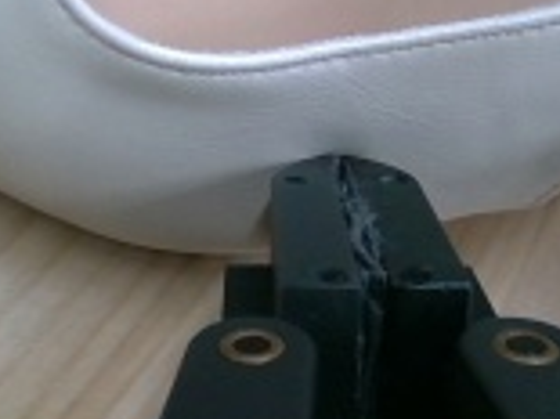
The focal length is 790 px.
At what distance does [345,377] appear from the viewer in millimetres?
76

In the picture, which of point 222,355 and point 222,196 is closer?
point 222,355

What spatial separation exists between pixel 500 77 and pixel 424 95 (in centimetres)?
1.3

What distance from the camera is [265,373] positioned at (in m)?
0.07

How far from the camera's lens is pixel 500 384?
6.7cm

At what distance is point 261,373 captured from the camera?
0.07 metres

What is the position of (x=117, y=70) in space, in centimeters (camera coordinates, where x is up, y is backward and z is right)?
(1.7, -9.3, -1.9)

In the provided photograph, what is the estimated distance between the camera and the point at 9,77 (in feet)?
0.30

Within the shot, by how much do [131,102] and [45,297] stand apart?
0.03 meters

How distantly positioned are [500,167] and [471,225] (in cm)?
5.7

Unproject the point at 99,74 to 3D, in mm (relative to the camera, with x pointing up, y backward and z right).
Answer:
(16, -93, -22)

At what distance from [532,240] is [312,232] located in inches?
3.51

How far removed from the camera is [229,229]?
9.9cm

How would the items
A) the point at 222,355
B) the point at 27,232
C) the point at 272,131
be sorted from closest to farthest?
the point at 222,355, the point at 272,131, the point at 27,232

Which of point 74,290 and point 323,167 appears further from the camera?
point 74,290

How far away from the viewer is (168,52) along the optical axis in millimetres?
85

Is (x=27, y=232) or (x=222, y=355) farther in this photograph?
(x=27, y=232)

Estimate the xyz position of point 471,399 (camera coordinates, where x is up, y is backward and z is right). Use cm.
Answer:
(-1.7, -6.9, 1.7)

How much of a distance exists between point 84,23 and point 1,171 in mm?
25

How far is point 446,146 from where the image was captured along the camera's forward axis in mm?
92

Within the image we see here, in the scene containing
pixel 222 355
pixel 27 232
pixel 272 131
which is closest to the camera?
pixel 222 355

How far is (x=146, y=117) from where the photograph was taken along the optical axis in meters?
0.10
